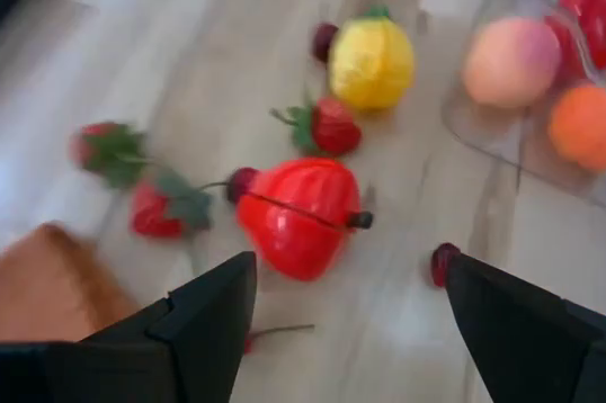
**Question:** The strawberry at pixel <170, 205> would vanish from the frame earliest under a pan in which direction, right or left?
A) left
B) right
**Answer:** B)

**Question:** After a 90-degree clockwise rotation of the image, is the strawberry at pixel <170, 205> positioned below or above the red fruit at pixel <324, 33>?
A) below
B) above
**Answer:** B)

